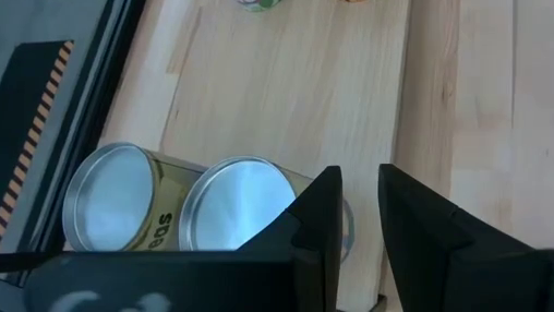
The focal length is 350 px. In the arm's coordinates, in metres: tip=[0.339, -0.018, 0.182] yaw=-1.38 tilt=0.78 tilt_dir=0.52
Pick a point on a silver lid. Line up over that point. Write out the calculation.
Silver lid: at (241, 193)
Where the gripper would land: (414, 228)
Error right in the image: about -0.074 m
Error up in the image: about 0.009 m
Image right, in the arm's axes = (cos(yaw), sin(yaw)) = (cos(-1.38), sin(-1.38)) = (0.190, -0.982)
Image up, in the arm's axes = (-sin(yaw), cos(yaw)) = (0.982, 0.190)
Move = error right * image right + error up * image up = -0.074 * (0.190, -0.982) + 0.009 * (0.982, 0.190) = (-0.005, 0.074) m
Target = tip + move = (0.339, -0.018) + (-0.005, 0.074) = (0.334, 0.056) m
Distance to move = sqrt((-0.005)^2 + 0.074^2) = 0.074 m
Lined up before the move (within 0.02 m)? 0.074 >= 0.02, so no
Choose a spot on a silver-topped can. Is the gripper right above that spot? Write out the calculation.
Silver-topped can: at (130, 186)
Where the gripper would land: (414, 228)
Error right in the image: about -0.149 m
Error up in the image: about 0.018 m
Image right, in the arm's axes = (cos(yaw), sin(yaw)) = (cos(-1.38), sin(-1.38)) = (0.190, -0.982)
Image up, in the arm's axes = (-sin(yaw), cos(yaw)) = (0.982, 0.190)
Move = error right * image right + error up * image up = -0.149 * (0.190, -0.982) + 0.018 * (0.982, 0.190) = (-0.011, 0.150) m
Target = tip + move = (0.339, -0.018) + (-0.011, 0.150) = (0.328, 0.132) m
Distance to move = sqrt((-0.011)^2 + 0.150^2) = 0.150 m
Lined up (within 0.02 m)? 0.150 >= 0.02, so no
